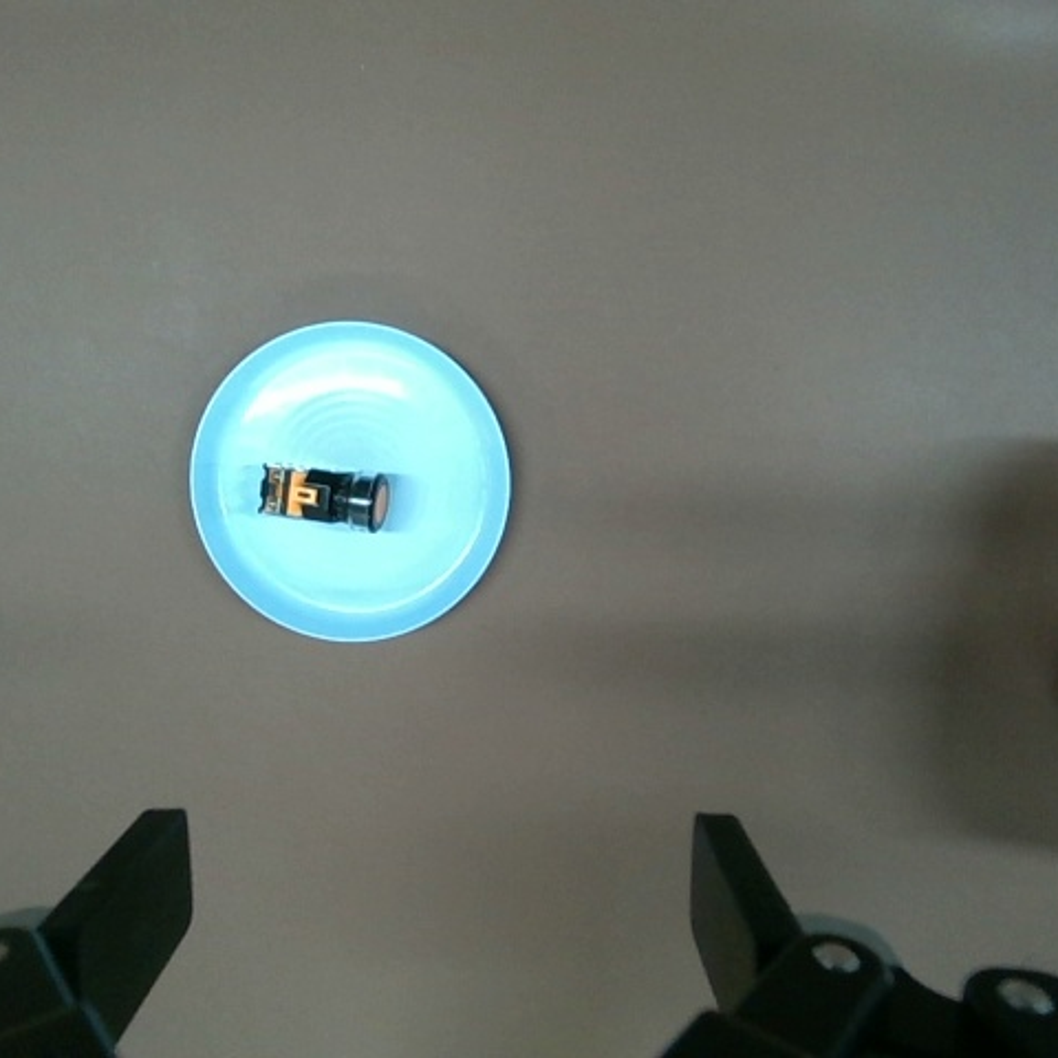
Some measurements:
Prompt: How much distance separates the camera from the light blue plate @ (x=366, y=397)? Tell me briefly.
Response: From where the picture was taken, the light blue plate @ (x=366, y=397) is about 505mm away.

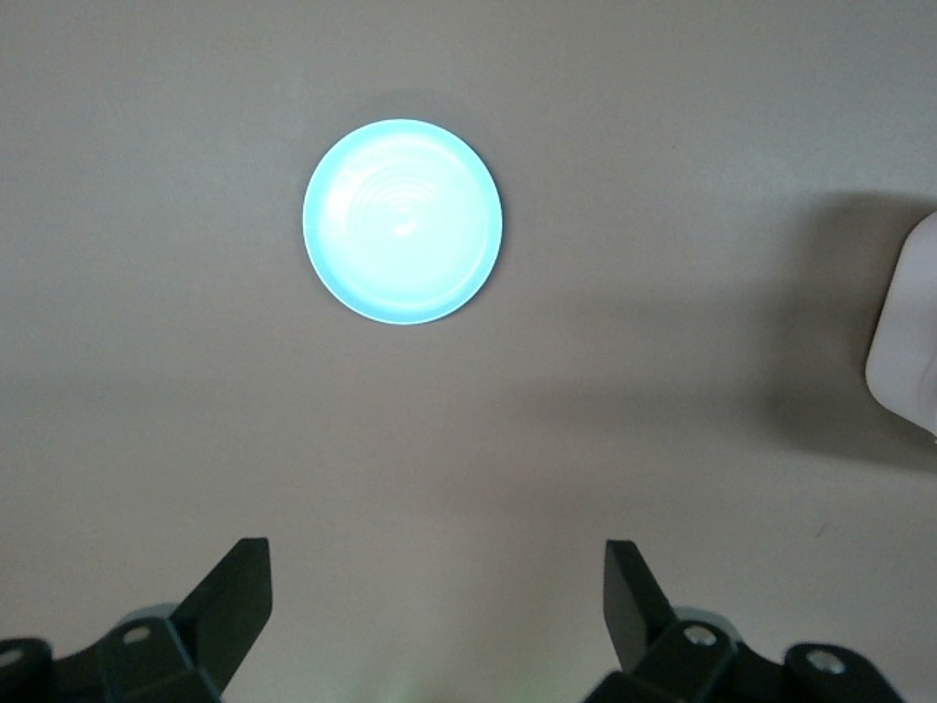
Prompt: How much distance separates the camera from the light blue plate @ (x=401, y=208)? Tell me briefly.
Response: From where the picture was taken, the light blue plate @ (x=401, y=208) is about 538mm away.

